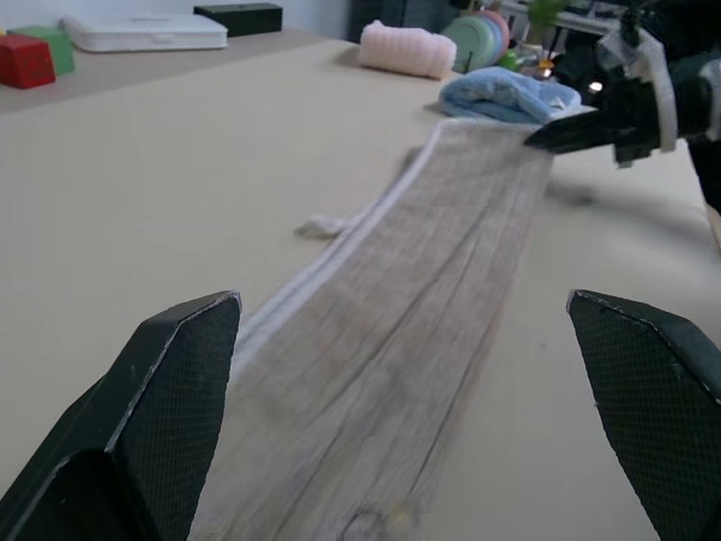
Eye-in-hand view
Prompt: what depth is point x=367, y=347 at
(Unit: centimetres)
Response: 22.3

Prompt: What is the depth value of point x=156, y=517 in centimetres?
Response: 6.3

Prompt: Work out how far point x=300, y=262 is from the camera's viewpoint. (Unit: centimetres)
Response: 27.4

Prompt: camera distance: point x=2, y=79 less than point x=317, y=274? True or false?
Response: false

